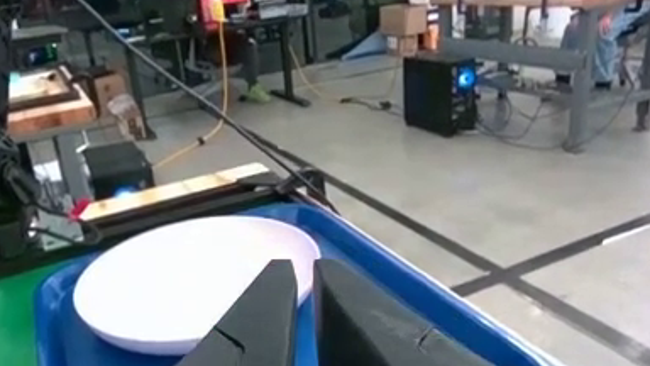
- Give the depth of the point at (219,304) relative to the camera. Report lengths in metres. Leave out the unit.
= 0.54
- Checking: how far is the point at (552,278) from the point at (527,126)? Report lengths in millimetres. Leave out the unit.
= 1628
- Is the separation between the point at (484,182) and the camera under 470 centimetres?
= Yes.
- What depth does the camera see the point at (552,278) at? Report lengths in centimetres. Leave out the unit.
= 193
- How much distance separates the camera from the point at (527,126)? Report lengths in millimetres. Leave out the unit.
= 3369
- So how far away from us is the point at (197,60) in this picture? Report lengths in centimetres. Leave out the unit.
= 390
